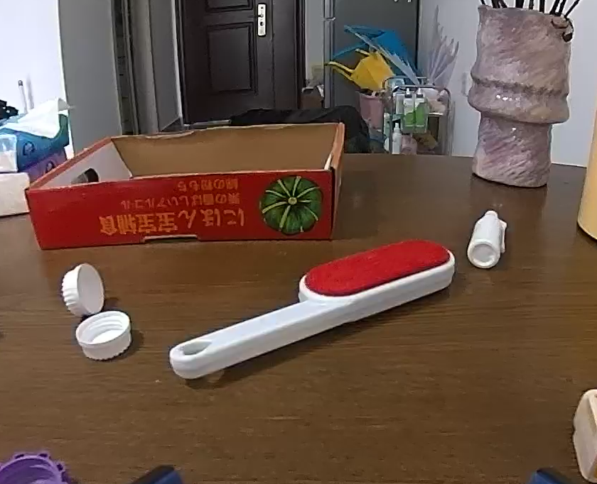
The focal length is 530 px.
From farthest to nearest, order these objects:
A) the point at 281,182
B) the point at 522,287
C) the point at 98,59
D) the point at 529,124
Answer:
the point at 98,59, the point at 529,124, the point at 281,182, the point at 522,287

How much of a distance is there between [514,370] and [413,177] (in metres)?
0.416

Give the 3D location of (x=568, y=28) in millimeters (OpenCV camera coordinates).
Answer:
(324, -289, 570)

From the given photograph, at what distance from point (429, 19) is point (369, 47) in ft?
1.204

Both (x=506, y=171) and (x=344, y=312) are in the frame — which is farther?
(x=506, y=171)

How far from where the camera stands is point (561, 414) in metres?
0.276

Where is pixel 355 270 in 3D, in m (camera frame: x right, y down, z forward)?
(0.042, 0.021, 0.390)

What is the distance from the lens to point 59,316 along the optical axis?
413 millimetres

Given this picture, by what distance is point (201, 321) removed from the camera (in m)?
0.393

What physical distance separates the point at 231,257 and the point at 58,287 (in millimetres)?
168

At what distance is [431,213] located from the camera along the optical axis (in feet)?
1.887

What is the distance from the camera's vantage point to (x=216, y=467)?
25.8 cm

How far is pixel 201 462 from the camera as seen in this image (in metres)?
0.262

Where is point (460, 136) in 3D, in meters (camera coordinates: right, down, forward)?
(0.634, -0.442, 2.041)

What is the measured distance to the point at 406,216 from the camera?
0.566 m

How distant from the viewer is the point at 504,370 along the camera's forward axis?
31.8 cm

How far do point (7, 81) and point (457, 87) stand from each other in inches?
96.80

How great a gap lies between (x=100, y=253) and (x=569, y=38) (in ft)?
1.975

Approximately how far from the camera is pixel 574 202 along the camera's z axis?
0.620 metres

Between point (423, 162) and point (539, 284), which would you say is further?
point (423, 162)

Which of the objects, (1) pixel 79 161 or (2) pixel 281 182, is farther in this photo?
(1) pixel 79 161

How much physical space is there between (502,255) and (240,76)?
15.466 ft

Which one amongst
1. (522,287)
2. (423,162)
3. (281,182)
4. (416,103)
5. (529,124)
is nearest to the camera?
(522,287)
